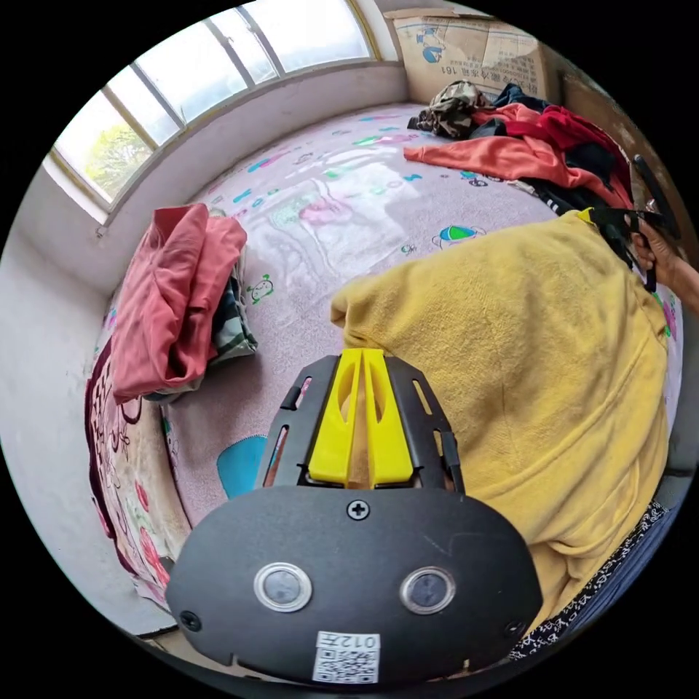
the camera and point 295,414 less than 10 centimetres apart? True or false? True
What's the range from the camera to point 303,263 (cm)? Roughly 33.7 centimetres
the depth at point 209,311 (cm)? Roughly 23.0 centimetres
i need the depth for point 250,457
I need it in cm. Roughly 24.5 centimetres
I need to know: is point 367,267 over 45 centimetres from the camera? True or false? False
